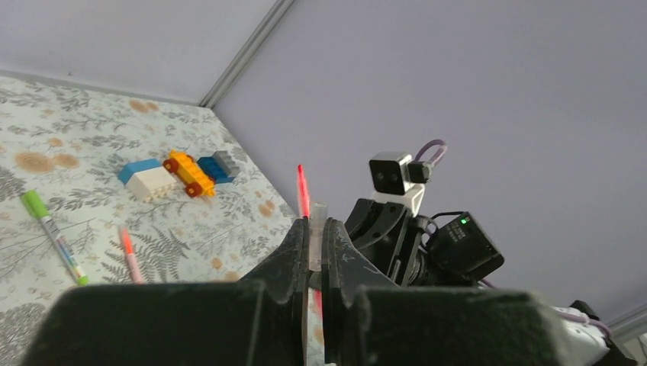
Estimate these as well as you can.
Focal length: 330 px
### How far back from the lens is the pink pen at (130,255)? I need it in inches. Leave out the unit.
17.6

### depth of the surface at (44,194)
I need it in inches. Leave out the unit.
16.8

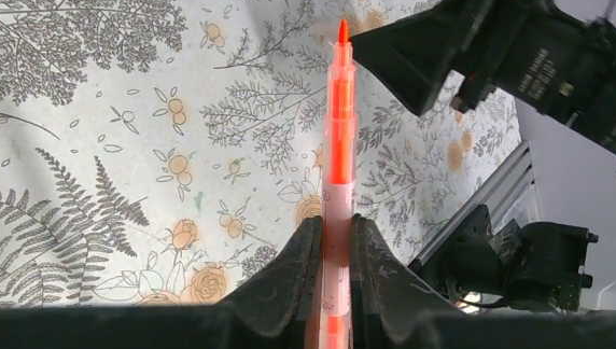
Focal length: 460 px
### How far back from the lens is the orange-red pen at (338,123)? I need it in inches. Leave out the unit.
5.1

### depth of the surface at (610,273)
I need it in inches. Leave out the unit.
16.0

